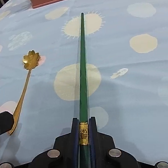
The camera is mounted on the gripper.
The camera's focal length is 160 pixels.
What's the range from the camera to the blue cloth seen at (159, 79)? Roughly is fine. Use a full sentence. -> From where the picture was taken, the blue cloth seen at (159, 79) is about 144mm away.
Estimate the camera's range to the green chopstick seen at (83, 66). Roughly is fine. Tell me briefly. -> The green chopstick seen at (83, 66) sits 171mm from the camera.
What's the additional depth of the point at (62, 16) compared with the point at (122, 23)? Roughly is fine. Use a full sentence. -> The point at (62, 16) is more remote from the camera than the point at (122, 23) by 59mm.
What's the straight distance from the green chopstick seen at (83, 66) over to the point at (23, 35)? Roughly is fine. Use a full sentence. -> Going straight from the green chopstick seen at (83, 66) to the point at (23, 35) covers 165mm.
Can you measure the point at (137, 107) to the blue cloth seen at (159, 79)? Roughly is fine. Use a full sentence. -> distance from the point at (137, 107) to the blue cloth seen at (159, 79) is roughly 38mm
